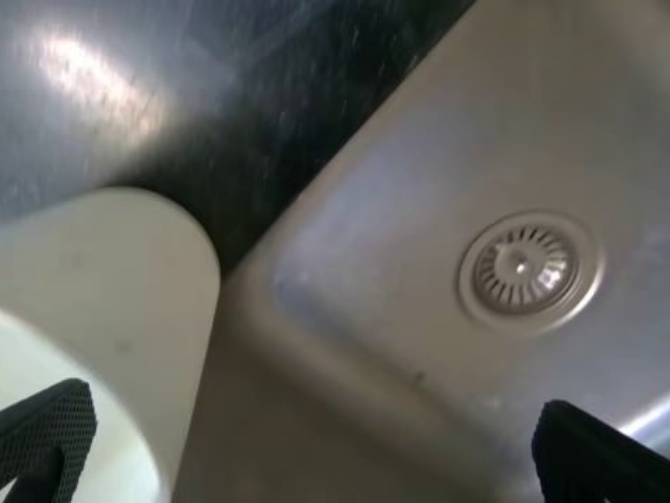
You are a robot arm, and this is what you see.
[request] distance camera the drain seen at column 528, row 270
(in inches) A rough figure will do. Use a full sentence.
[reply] The distance between the lens and the drain seen at column 528, row 270 is 7 inches.
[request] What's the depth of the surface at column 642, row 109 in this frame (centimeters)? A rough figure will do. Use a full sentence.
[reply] The camera is separated from the surface at column 642, row 109 by 15 centimeters.
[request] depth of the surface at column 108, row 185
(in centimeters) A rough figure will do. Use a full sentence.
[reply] Relative to the camera, the surface at column 108, row 185 sits at a depth of 15 centimeters.
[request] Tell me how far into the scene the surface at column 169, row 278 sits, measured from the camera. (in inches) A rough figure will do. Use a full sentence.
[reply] The surface at column 169, row 278 lies at roughly 4 inches from the camera.
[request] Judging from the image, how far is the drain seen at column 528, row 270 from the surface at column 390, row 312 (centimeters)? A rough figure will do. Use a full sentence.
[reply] A straight line from the drain seen at column 528, row 270 to the surface at column 390, row 312 would be 5 centimeters long.
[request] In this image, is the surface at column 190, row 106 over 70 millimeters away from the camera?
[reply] Yes
